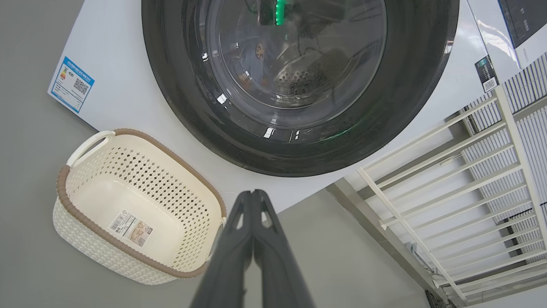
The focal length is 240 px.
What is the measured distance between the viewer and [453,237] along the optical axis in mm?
1892

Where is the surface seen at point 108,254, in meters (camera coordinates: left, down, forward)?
(0.250, 0.154, 0.337)

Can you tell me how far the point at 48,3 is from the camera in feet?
1.961

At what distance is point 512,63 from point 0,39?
3.205ft

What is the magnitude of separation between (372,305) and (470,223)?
3.922ft

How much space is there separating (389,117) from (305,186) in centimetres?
23.5

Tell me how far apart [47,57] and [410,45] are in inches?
29.91

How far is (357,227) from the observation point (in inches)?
59.56

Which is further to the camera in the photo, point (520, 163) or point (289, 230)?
point (520, 163)

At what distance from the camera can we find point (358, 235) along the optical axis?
144.8cm

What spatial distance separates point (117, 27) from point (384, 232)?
1.834m

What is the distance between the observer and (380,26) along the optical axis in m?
0.364

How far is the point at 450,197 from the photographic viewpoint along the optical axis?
1.644 meters

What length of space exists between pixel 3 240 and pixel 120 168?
0.214 m

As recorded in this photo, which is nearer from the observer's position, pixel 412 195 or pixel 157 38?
pixel 157 38

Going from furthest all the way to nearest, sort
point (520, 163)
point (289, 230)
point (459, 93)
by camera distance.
point (520, 163), point (289, 230), point (459, 93)

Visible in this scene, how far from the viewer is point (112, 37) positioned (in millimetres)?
380

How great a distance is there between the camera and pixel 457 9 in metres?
0.310

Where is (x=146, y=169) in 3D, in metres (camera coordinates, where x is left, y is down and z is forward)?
(0.276, 0.034, 0.494)

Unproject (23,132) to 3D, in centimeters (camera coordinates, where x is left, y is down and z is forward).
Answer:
(46.8, -4.1, 39.4)

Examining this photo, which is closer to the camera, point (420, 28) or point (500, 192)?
point (420, 28)

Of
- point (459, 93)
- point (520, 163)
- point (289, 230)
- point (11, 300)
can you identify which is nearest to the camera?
point (11, 300)

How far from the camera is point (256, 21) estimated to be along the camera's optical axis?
39.3 cm
